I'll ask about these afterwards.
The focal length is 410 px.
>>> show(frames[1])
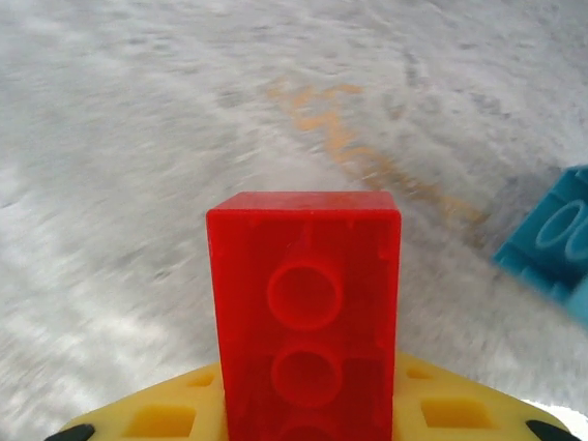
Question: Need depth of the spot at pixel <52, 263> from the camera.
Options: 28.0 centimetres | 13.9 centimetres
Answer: 13.9 centimetres

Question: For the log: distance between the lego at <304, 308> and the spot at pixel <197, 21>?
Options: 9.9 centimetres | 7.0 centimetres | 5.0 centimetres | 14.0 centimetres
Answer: 9.9 centimetres

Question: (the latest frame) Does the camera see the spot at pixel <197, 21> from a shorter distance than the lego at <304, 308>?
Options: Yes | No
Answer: No

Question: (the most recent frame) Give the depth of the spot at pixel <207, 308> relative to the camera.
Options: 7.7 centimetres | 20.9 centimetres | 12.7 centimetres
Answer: 12.7 centimetres

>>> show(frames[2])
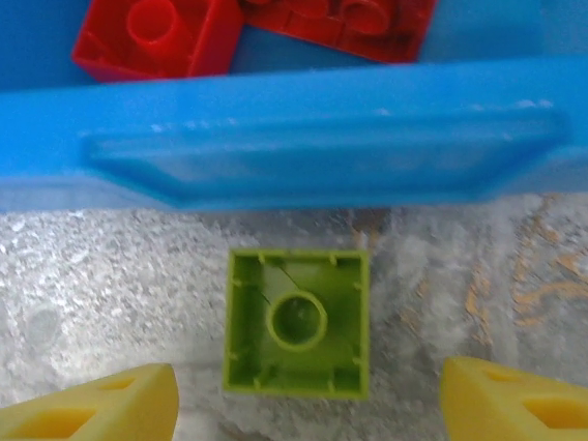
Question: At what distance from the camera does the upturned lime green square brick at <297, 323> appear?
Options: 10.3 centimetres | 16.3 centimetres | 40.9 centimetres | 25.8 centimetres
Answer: 10.3 centimetres

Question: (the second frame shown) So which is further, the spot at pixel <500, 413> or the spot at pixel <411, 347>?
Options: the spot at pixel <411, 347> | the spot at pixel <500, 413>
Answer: the spot at pixel <411, 347>

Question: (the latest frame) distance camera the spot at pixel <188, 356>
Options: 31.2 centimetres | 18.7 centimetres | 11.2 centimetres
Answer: 11.2 centimetres

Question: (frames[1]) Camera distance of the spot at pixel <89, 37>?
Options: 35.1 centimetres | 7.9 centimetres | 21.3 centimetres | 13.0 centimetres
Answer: 13.0 centimetres

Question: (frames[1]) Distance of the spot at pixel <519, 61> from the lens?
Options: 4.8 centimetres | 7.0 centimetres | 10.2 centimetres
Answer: 10.2 centimetres

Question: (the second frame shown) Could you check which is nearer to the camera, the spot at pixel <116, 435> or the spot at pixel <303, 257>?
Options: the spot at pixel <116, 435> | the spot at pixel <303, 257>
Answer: the spot at pixel <116, 435>

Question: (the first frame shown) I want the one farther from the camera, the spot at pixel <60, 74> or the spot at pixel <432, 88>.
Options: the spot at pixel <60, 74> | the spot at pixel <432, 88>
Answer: the spot at pixel <60, 74>

